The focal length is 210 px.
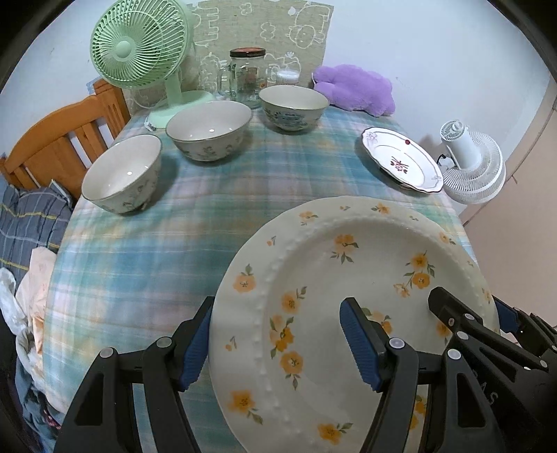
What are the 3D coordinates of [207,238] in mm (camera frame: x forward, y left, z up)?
(241, 86, 5)

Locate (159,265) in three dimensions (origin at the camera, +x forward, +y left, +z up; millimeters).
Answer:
(218, 139, -26)

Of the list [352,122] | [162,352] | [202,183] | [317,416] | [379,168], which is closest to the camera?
[162,352]

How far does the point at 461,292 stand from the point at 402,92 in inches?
25.51

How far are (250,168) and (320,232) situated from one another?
0.679 feet

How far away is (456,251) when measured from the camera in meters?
0.133

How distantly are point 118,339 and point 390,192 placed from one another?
0.426 meters

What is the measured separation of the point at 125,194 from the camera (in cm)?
18.8

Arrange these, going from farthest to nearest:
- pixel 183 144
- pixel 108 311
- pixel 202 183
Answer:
pixel 202 183 → pixel 183 144 → pixel 108 311

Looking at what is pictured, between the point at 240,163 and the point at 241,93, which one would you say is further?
the point at 241,93

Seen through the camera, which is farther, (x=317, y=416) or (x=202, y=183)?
(x=202, y=183)

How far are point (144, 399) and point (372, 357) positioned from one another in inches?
8.84

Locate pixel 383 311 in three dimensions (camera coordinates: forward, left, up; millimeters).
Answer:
(135, -74, -49)

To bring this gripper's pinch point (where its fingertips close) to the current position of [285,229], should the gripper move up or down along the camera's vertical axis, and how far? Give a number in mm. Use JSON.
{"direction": "up", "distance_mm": 43}

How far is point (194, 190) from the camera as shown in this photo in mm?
275

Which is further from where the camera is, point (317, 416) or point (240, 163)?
point (240, 163)

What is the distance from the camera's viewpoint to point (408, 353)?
0.064 metres

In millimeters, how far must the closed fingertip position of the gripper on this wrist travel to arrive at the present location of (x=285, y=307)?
12

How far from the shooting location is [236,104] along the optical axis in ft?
0.931

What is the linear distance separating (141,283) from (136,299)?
0.019 m

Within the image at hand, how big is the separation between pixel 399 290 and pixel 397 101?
653 mm

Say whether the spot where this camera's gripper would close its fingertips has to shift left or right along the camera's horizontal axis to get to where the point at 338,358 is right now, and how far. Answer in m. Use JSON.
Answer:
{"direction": "right", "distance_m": 0.036}

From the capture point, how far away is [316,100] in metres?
0.336

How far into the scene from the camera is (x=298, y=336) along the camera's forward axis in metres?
0.118

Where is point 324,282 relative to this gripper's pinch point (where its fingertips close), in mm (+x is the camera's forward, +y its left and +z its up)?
(9, -30, 8)

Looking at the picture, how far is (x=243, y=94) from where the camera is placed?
36.4 cm

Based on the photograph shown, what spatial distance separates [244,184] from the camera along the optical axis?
11.25 inches
